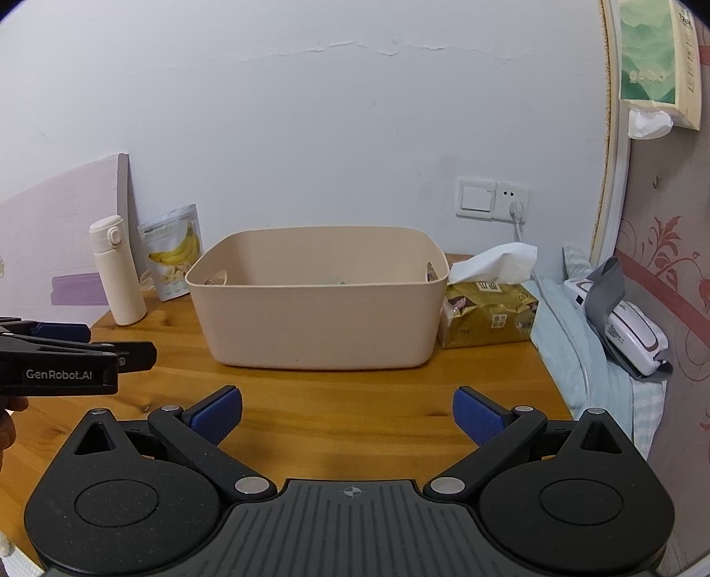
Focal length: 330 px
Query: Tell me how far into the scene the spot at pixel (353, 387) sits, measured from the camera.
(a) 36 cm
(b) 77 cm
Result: a
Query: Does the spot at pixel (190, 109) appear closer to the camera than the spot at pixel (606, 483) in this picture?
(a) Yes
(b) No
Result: b
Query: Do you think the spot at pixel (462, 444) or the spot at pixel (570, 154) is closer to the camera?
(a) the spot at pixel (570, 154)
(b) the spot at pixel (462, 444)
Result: b
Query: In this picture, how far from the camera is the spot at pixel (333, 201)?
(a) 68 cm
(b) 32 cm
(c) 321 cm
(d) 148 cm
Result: a
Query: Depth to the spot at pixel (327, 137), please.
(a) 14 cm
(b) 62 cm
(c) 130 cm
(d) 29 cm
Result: b
